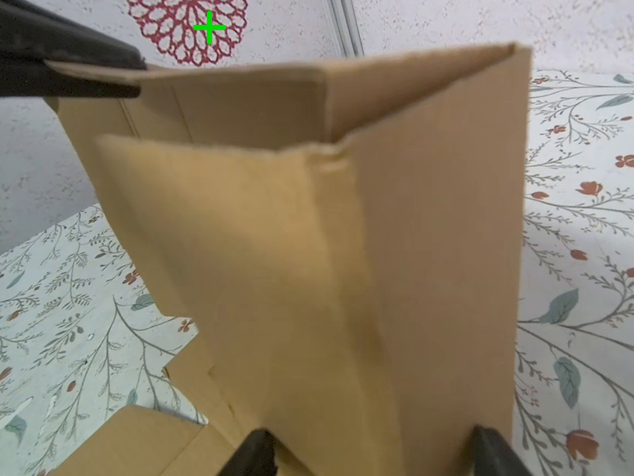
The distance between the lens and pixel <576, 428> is 14.2 cm.
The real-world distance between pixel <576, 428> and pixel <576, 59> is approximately 42.3 cm.
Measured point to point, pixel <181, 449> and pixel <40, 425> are 11.9 cm apart.
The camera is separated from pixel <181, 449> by 21.0 cm.
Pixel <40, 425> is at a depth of 26.9 cm.
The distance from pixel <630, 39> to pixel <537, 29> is 10.4 cm.
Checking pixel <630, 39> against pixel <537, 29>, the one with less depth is pixel <630, 39>.
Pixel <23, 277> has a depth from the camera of 45.0 cm.
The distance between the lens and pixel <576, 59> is 40.0 cm.
